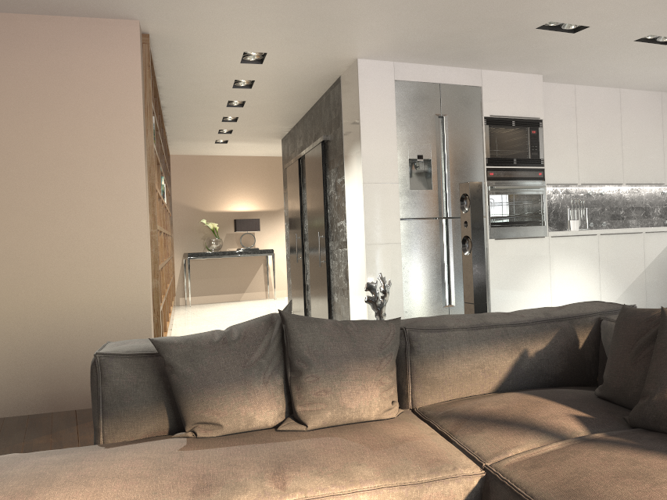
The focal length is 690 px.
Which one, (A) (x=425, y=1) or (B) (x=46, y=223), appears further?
(B) (x=46, y=223)

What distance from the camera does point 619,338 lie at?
2.31m

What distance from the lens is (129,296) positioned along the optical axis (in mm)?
4653

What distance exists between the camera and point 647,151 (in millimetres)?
7136

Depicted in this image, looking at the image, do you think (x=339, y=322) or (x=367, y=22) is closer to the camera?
(x=339, y=322)

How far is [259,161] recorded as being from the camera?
1224 cm

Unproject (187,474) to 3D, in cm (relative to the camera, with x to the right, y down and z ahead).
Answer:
(-38, 59, 189)

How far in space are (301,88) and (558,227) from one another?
9.97ft

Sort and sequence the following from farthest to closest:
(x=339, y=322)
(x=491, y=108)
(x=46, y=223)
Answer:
1. (x=491, y=108)
2. (x=46, y=223)
3. (x=339, y=322)

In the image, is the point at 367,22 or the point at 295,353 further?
the point at 367,22

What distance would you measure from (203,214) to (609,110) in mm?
7143

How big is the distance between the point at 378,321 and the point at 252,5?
268 cm

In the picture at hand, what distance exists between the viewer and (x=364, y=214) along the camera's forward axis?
224 inches

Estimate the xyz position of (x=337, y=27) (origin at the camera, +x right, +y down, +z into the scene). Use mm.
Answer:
(30, -1562, 4823)

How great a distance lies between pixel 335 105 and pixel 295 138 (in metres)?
2.55

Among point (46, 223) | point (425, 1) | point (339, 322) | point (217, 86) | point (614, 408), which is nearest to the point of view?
point (614, 408)

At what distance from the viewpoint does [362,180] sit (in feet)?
18.7

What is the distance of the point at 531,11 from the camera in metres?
4.47

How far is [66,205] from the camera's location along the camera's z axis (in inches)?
180

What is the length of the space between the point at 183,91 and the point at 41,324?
3.05 metres

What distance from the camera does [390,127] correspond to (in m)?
5.77

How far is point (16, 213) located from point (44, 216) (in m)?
0.15

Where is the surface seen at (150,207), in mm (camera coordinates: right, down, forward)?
(-1256, -297, 4939)
